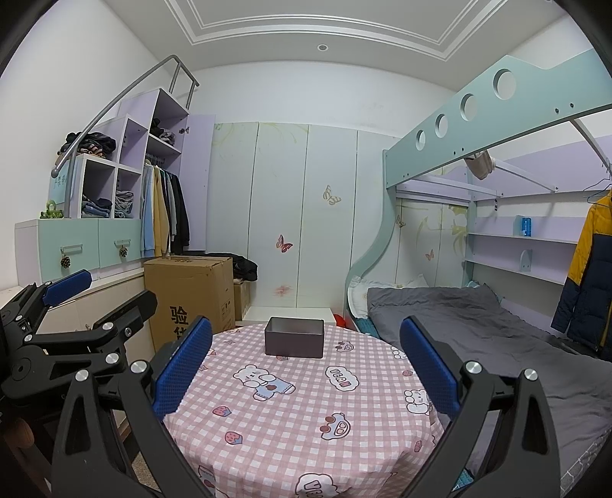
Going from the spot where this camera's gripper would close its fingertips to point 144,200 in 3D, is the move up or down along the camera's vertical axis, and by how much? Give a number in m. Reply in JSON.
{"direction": "up", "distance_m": 0.327}

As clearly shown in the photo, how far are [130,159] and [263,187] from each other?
1000 millimetres

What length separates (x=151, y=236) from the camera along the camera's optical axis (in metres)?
1.178

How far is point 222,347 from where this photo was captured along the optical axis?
545 mm

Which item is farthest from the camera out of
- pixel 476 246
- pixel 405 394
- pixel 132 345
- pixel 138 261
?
pixel 476 246

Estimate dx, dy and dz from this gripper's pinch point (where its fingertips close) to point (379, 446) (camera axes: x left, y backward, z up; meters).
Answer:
(-0.109, -0.117, -0.253)

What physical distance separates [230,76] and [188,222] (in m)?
1.373

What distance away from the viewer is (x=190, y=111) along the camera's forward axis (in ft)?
5.381

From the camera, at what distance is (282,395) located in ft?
1.250

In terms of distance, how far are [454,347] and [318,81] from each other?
214.8 centimetres

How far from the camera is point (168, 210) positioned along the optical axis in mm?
1361

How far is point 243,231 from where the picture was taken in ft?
5.732

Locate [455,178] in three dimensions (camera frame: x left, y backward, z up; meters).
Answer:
(-1.341, -1.738, 0.638)

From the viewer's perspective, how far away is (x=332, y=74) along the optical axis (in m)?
1.675

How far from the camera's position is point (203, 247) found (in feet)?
5.508

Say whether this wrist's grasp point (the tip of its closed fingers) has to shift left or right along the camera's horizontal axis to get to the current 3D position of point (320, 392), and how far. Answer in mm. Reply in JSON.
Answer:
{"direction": "right", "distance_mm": 29}

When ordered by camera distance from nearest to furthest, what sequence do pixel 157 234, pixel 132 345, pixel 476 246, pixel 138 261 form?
pixel 132 345 < pixel 138 261 < pixel 157 234 < pixel 476 246

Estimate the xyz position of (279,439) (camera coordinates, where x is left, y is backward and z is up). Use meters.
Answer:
(0.038, -0.268, -0.282)

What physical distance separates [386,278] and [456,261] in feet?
2.338

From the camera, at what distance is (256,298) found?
179.4cm

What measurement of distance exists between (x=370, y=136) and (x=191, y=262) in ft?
5.242

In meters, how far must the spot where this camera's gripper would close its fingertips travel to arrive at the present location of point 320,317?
1.541

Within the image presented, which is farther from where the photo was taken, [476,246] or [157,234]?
[476,246]

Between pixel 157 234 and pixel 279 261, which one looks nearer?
pixel 157 234

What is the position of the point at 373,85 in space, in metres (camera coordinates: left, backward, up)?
(-0.619, -1.693, 1.476)

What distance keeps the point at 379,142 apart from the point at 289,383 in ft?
6.039

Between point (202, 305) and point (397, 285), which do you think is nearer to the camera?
point (202, 305)
